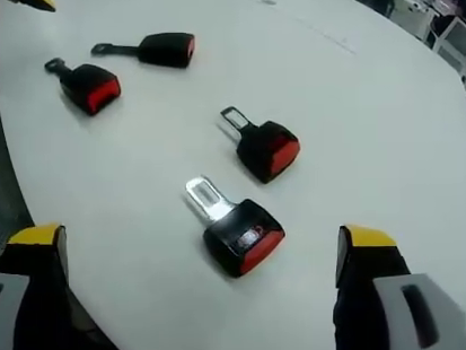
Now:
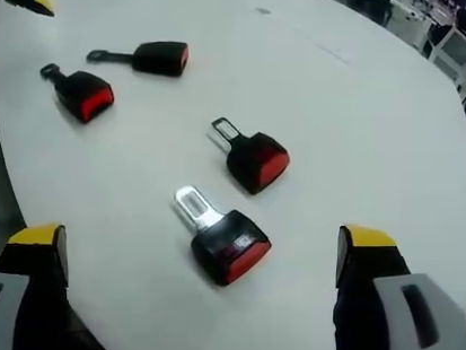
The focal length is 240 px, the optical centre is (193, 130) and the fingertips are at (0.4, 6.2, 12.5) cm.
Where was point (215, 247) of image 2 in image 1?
[228, 238]
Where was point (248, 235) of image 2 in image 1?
[262, 224]
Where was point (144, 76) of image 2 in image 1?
[151, 67]
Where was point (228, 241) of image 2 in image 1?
[241, 231]
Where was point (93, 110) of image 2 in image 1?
[99, 102]
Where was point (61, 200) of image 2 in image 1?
[67, 194]
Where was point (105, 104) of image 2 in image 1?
[112, 96]
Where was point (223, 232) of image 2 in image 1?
[236, 222]
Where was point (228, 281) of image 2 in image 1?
[241, 272]
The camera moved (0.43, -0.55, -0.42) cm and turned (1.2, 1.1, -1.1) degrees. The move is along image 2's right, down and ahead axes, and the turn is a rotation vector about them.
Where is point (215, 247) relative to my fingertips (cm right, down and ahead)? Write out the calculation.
In image 1: (228, 238)
Lens distortion: too large to triangulate
Depth by eye ~ 16.8 cm
Right of the camera ~ 1.6 cm
Down from the camera ~ 9.0 cm
Offset = (right, down, depth) - fingertips = (1.6, 9.0, 16.8) - (0.4, 6.2, 12.5) = (1.2, 2.8, 4.3) cm
Between the fingers? no
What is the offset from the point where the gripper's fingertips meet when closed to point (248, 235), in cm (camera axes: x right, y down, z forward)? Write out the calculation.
In image 1: (262, 224)
Lens distortion: too large to triangulate
Depth by eye ~ 17.5 cm
Right of the camera ~ 4.4 cm
Down from the camera ~ 8.4 cm
Offset = (right, down, depth) - fingertips = (4.4, 8.4, 17.5) - (0.4, 6.2, 12.5) = (4.0, 2.2, 5.0) cm
Between the fingers? no
